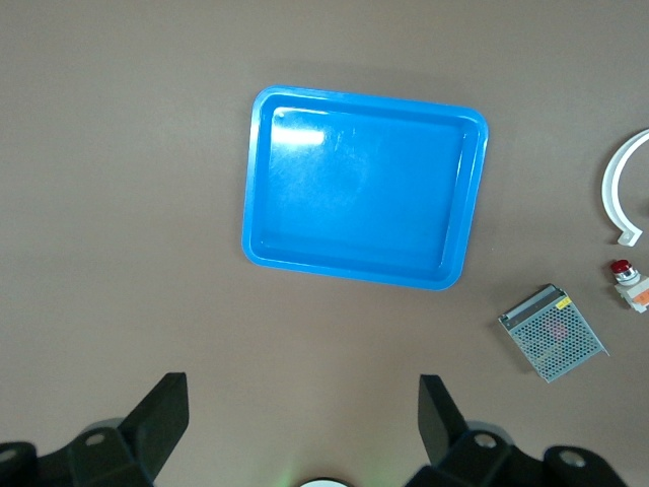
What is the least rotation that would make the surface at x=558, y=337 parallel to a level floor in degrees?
6°
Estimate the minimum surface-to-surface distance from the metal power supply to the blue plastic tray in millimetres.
101 millimetres
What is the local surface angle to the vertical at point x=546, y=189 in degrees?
90°
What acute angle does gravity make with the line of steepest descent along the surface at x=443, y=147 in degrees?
89°
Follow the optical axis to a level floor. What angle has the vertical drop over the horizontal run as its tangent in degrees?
78°
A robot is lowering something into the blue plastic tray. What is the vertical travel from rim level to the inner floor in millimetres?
29 millimetres
